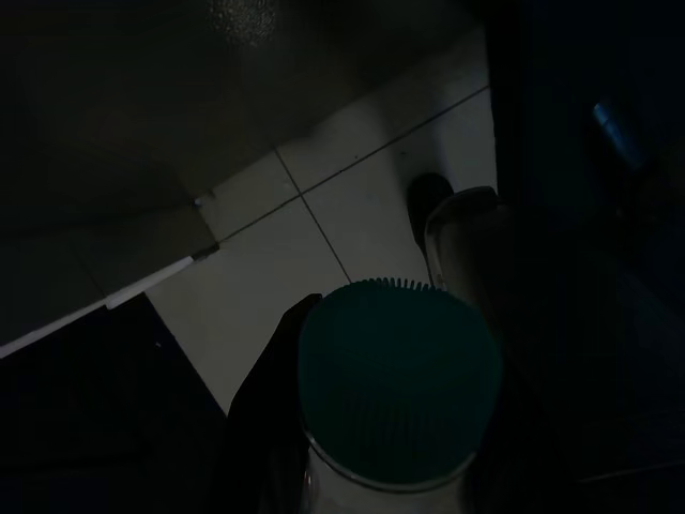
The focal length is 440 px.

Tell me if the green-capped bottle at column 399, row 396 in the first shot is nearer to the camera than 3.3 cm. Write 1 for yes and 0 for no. 0
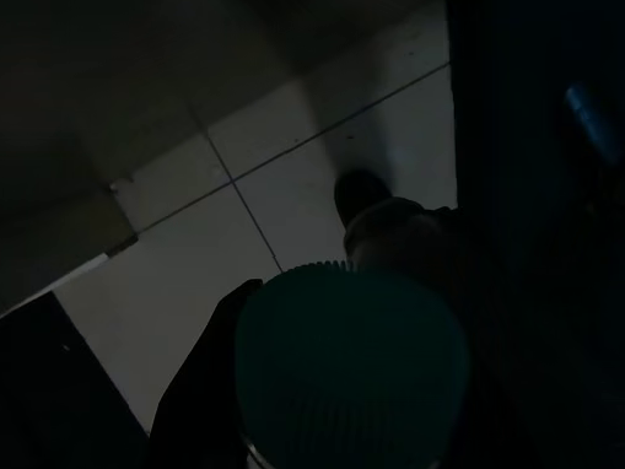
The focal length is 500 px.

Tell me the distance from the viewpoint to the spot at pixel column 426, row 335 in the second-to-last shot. about 7 cm
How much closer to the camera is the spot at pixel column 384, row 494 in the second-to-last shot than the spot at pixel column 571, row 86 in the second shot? 52 cm
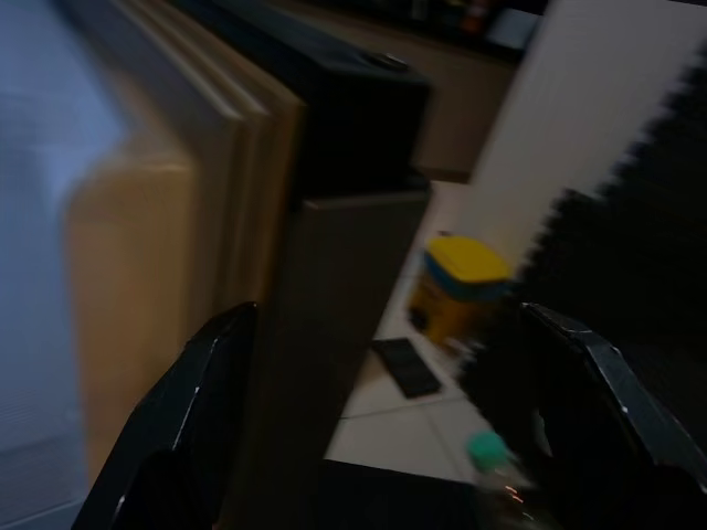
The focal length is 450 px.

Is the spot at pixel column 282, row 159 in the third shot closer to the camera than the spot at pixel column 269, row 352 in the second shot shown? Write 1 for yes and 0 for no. 0
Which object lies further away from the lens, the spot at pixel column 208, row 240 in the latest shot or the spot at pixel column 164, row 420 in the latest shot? the spot at pixel column 208, row 240 in the latest shot
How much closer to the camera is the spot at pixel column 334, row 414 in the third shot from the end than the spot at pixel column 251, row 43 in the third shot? 4 cm
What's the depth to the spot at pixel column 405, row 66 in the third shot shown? about 10 cm
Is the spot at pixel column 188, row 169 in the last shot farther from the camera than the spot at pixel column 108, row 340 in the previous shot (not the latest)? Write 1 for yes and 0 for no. 0
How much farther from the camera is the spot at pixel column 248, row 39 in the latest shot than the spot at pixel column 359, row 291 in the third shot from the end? 3 cm
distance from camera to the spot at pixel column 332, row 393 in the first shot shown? about 7 cm
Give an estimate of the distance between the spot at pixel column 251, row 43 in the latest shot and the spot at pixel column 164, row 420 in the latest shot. about 9 cm
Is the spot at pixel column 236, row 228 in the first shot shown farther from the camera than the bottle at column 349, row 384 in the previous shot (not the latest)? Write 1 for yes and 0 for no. 1
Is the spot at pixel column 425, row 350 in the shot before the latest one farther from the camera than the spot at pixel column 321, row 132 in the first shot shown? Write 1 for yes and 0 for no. 0
